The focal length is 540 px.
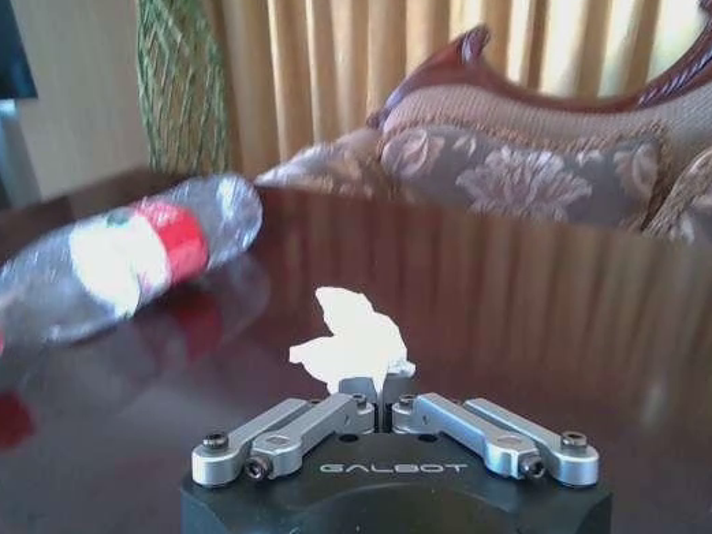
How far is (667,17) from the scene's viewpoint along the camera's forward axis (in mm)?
1731

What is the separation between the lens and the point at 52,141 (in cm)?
233.6

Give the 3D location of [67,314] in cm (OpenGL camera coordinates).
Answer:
(-15.9, -2.6, -29.1)

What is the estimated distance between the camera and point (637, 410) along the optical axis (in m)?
0.240

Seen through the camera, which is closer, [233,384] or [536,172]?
[233,384]

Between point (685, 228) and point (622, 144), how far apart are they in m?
0.247

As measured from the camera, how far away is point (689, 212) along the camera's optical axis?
116.5 centimetres

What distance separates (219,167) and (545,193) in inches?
48.96

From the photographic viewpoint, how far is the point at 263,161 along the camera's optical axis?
2683 millimetres

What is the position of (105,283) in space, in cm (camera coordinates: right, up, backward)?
(-14.2, -0.9, -30.1)

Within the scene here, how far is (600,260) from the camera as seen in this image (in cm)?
37.5

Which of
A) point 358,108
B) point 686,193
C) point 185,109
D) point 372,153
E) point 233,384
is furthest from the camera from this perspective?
point 358,108

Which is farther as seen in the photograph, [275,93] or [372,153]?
[275,93]

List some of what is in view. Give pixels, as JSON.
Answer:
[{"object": "paper", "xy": [349, 332]}]

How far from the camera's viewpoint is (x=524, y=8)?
190.5 cm

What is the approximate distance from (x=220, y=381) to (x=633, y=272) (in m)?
0.272

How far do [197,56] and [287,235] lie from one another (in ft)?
5.277

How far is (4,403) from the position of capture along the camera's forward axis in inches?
10.47
